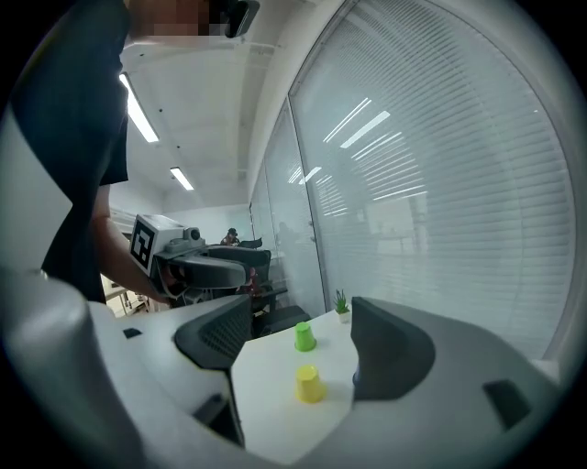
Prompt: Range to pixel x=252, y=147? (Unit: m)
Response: 2.58 metres

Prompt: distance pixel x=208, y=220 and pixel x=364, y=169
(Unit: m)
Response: 4.48 metres

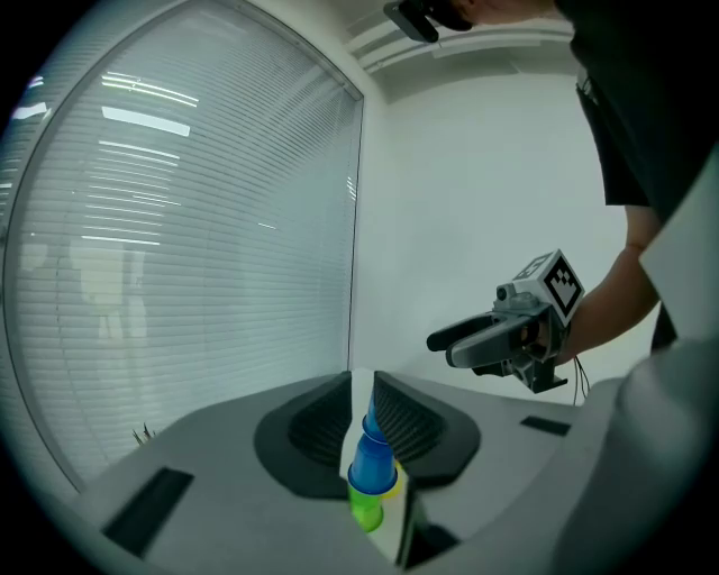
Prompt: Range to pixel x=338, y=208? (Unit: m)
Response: 0.68 metres

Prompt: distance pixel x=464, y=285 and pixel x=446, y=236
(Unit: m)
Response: 0.20 metres

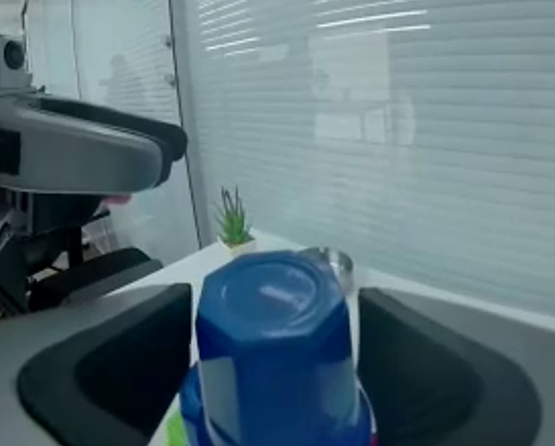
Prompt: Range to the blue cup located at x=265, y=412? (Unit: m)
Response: 0.09 metres

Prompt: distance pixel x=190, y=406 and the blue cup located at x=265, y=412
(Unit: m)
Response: 0.08 metres

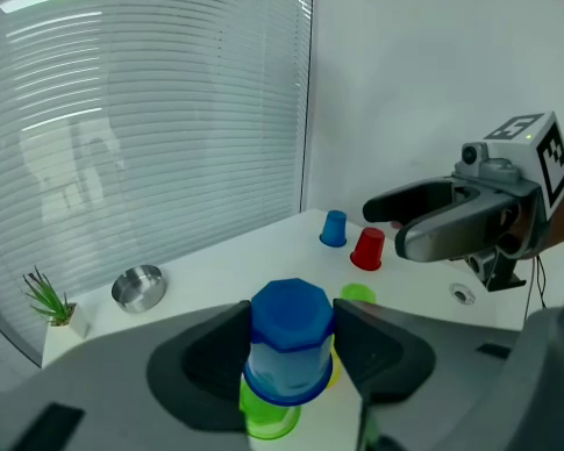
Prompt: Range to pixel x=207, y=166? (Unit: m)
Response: 0.41 metres

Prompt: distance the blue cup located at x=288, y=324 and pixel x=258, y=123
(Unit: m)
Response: 0.50 metres

